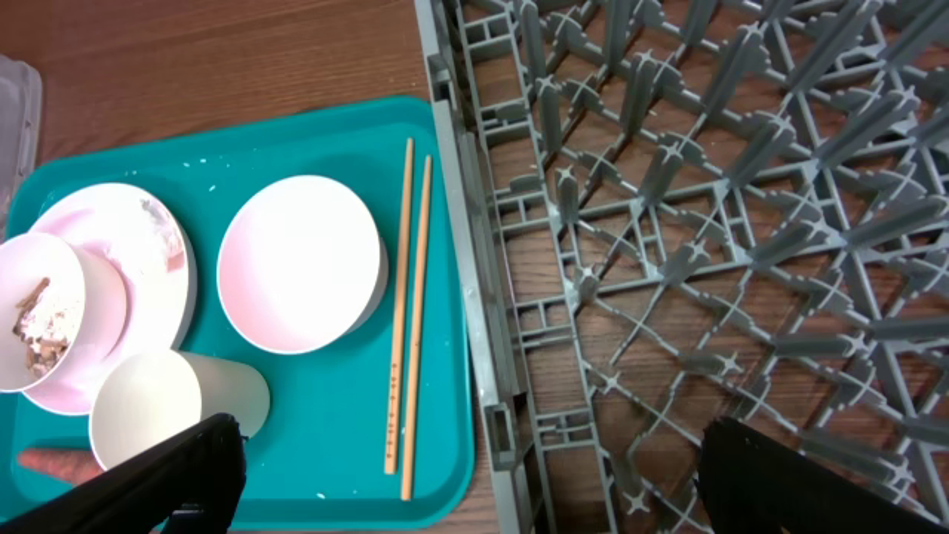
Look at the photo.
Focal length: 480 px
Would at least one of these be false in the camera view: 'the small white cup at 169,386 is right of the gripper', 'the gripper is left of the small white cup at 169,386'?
yes
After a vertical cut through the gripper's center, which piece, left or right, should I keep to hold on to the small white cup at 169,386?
left
